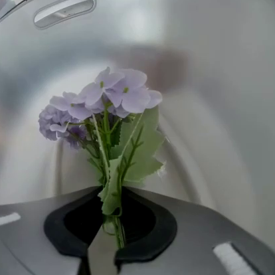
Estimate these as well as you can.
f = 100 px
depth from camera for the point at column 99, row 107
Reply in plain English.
The depth of the point at column 99, row 107 is 88mm.
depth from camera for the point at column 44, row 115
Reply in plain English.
Measured from the camera, the point at column 44, row 115 is 84mm away.
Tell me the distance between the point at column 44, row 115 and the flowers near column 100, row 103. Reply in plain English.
The vector from the point at column 44, row 115 to the flowers near column 100, row 103 has a length of 73mm.
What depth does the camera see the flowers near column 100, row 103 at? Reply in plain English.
Relative to the camera, the flowers near column 100, row 103 sit at a depth of 88mm.
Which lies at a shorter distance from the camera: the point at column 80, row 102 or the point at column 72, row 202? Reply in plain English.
Measured from the camera, the closer of the point at column 80, row 102 and the point at column 72, row 202 is the point at column 72, row 202.
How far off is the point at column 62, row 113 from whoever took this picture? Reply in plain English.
The camera depth at the point at column 62, row 113 is 88mm.
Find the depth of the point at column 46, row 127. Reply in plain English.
The estimated depth of the point at column 46, row 127 from the camera is 86mm.
